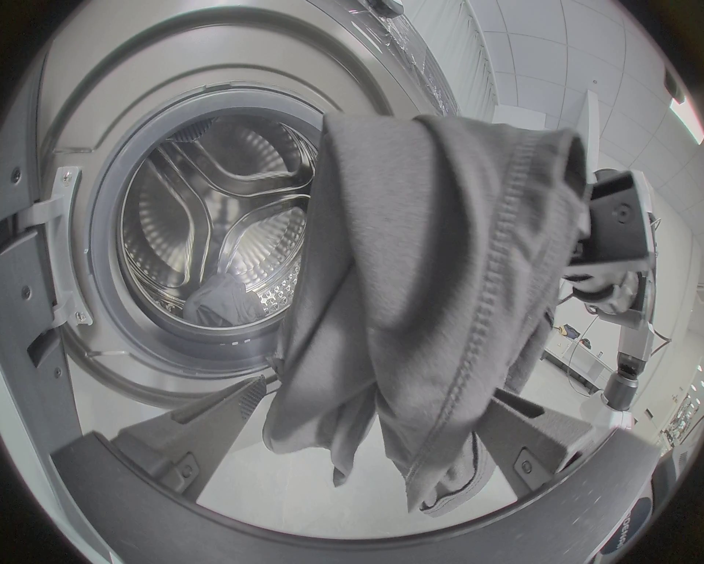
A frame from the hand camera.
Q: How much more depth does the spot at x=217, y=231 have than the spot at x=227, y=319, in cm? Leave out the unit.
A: 8.4
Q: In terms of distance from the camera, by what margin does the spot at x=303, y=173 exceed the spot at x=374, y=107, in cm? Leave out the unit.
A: 28.2
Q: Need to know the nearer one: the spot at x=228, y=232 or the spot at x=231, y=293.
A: spot at x=231, y=293
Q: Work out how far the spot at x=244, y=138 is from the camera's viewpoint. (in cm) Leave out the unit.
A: 30.6
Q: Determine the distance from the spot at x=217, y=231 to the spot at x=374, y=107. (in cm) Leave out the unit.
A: 37.8
